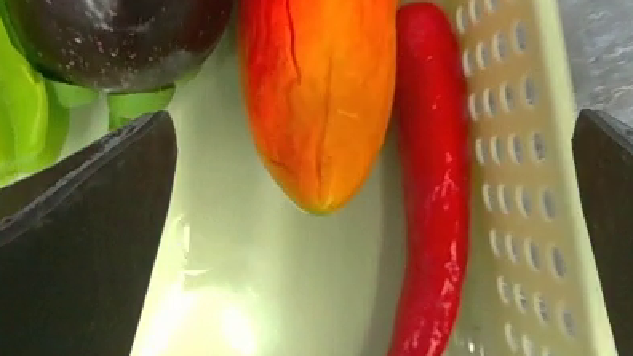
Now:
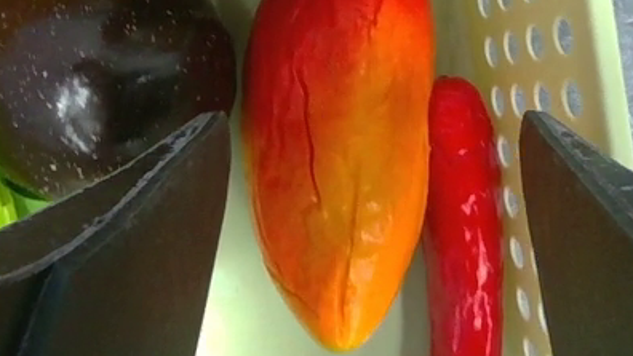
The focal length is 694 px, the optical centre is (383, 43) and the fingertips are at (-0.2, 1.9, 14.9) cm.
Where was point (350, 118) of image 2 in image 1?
[324, 8]
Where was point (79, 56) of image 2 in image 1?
out of view
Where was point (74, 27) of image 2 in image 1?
out of view
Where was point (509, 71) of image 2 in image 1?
out of view
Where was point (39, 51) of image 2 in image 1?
out of view
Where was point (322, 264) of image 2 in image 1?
[302, 134]
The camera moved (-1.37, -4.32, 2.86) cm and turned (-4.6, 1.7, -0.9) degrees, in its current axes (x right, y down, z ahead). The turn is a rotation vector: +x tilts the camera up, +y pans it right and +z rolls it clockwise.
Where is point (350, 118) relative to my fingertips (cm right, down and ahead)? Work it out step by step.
Match in image 1: (324, 8)
Lens distortion: small
With the camera's turn undone = (324, 8) rotated by (4.6, -1.7, 0.9) degrees = (304, -49)
Disparity in y = -49 - 118 = -167 px
Pixels from centre = -49 - 43 = -92 px
Depth = (focal length · move down - pixels from centre · move ahead) / disparity = (694 · (-4.32) - (-92) · 2.86) / (-167) = (-2998.08 - (-263.12)) / (-167) = -2734.96 / (-167) = 16.4 cm
Right of the camera = (x - centre x) · depth / focal length = (350 - 383) · 16.4 / 694 = -0.8 cm
Down from the camera = (y - centre y) · depth / focal length = (118 - 43) · 16.4 / 694 = 1.8 cm
Offset = (right, down, depth) - fingertips = (-0.8, 1.8, 16.4) - (-0.2, 1.9, 14.9) = (-0.6, -0.1, 1.5) cm
Between the fingers? maybe
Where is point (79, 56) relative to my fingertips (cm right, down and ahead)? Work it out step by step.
Match in image 1: out of view, so can't triangulate
Depth by eye ≈ 15.1 cm
Right of the camera = (x - centre x) · depth / focal length = (79 - 383) · 15.1 / 694 = -6.6 cm
Down from the camera = (y - centre y) · depth / focal length = (56 - 43) · 15.1 / 694 = 0.3 cm
Offset = (right, down, depth) - fingertips = (-6.6, 0.3, 15.1) - (-0.2, 1.9, 14.9) = (-6.4, -1.6, 0.2) cm
Between the fingers? no
